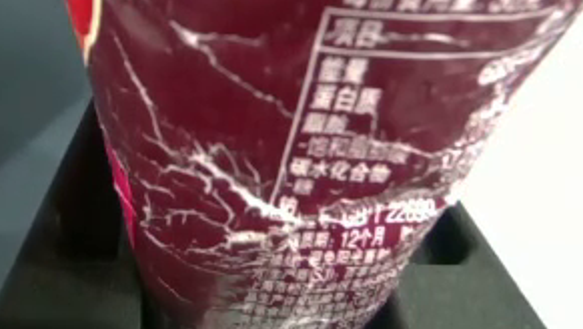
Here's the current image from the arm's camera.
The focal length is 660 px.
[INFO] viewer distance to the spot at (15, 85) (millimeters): 305
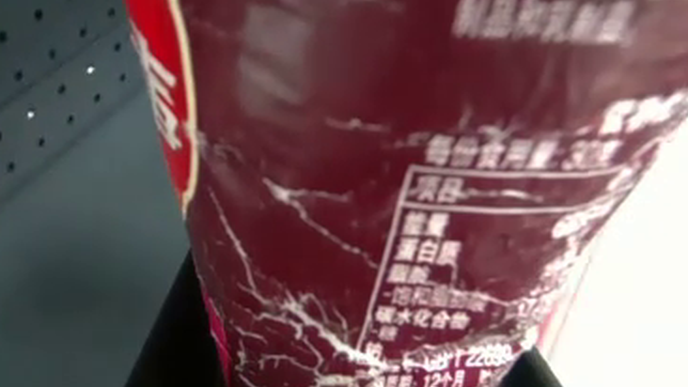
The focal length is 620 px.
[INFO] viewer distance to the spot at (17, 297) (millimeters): 304
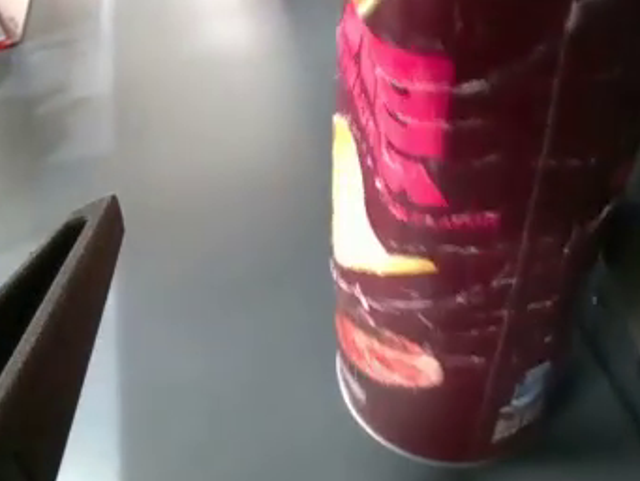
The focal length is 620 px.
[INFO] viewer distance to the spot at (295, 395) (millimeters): 217
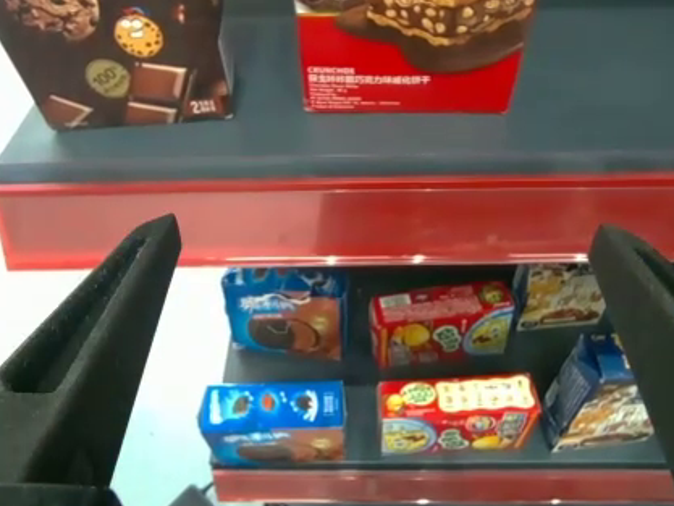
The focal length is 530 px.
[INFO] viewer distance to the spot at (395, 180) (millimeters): 230
